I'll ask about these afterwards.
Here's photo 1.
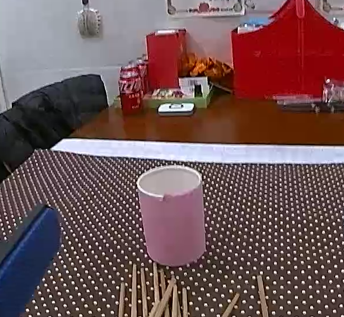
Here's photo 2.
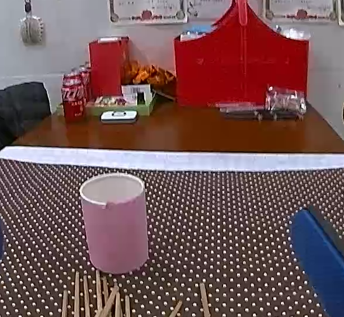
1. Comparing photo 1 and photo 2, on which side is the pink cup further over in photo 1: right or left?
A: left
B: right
B
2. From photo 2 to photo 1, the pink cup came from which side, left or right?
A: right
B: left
B
